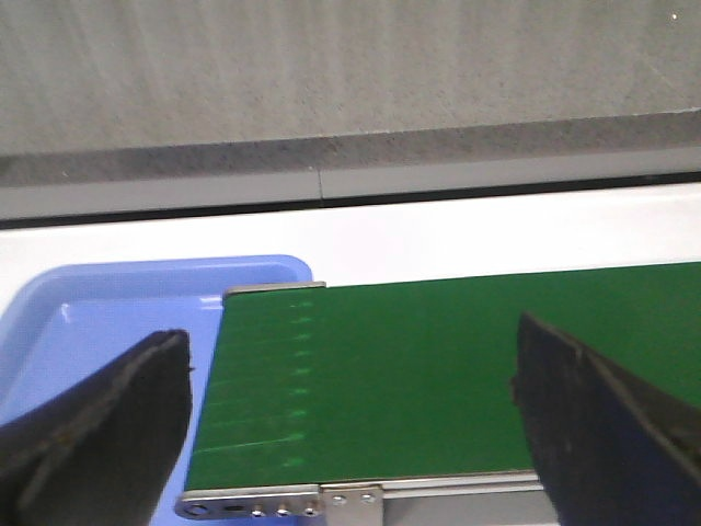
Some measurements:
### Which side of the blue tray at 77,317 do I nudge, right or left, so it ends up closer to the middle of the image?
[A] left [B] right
[A]

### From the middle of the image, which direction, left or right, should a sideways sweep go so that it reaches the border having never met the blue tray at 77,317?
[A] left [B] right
[B]

